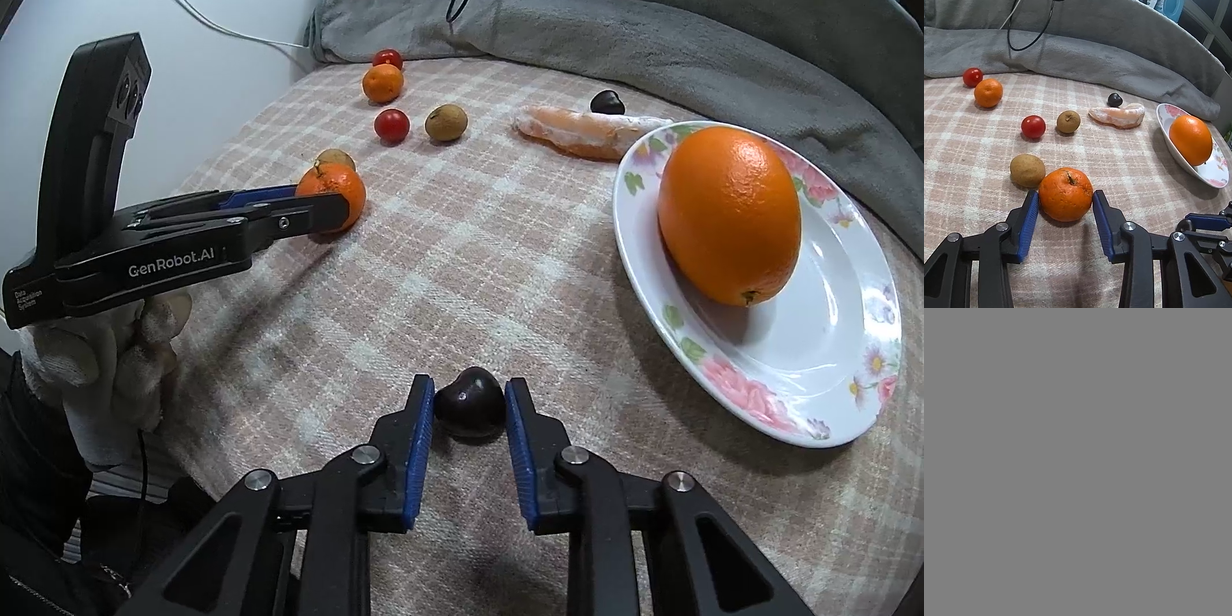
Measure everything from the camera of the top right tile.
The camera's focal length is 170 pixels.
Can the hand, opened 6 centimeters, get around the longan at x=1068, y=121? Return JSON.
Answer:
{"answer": true}
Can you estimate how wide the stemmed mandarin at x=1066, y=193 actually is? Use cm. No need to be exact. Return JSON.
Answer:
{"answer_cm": 4}
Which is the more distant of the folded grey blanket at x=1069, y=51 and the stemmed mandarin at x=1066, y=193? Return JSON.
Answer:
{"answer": "folded grey blanket"}
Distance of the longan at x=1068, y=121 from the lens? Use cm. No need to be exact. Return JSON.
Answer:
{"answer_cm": 18}
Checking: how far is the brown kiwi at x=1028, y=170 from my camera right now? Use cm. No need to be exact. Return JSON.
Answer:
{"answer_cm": 12}
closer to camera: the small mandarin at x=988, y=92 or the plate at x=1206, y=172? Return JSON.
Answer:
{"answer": "small mandarin"}
